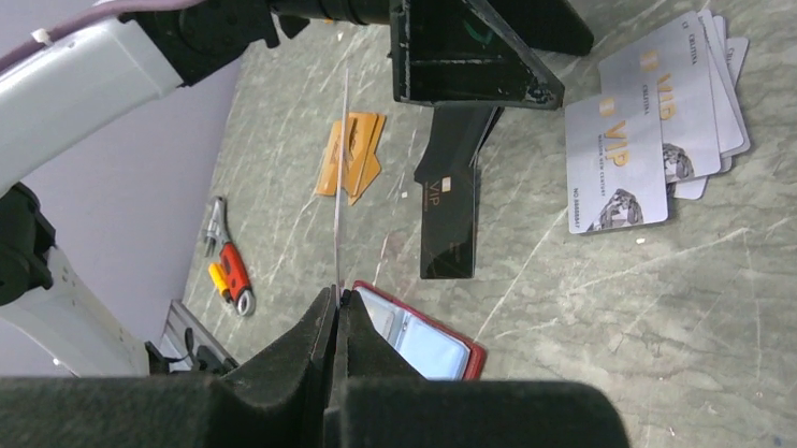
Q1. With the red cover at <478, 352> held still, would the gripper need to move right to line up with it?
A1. Yes.

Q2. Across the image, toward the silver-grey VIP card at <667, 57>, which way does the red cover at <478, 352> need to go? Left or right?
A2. Right.

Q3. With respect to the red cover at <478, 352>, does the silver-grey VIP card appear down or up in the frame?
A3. Up.

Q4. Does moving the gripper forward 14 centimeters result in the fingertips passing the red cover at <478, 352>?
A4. Yes.

